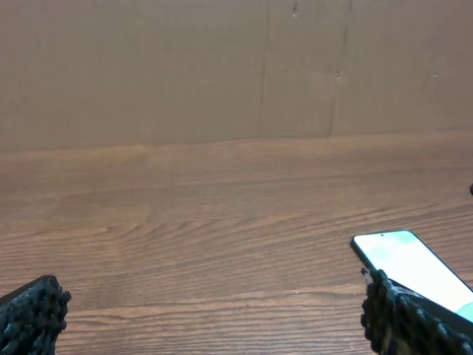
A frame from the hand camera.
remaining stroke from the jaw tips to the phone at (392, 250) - 20.4 centimetres
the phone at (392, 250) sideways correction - 18.9 centimetres to the right
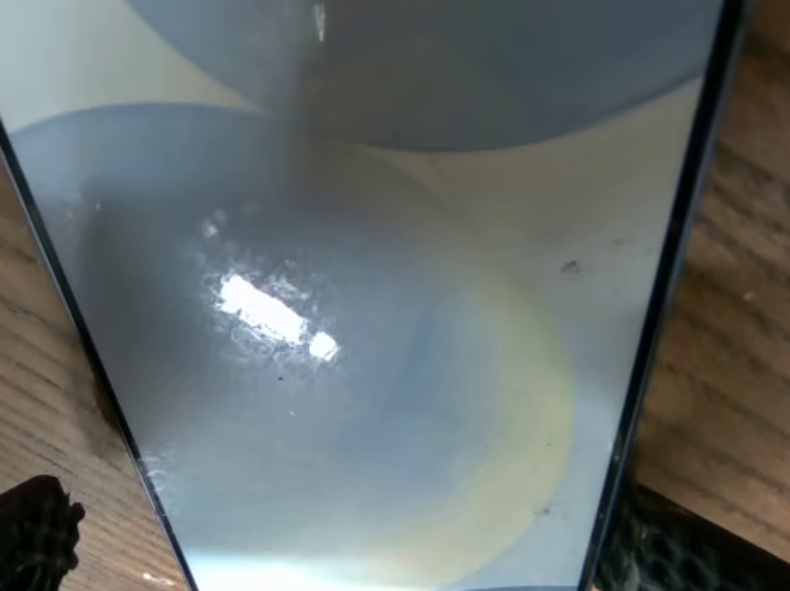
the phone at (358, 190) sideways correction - 0.3 centimetres to the right
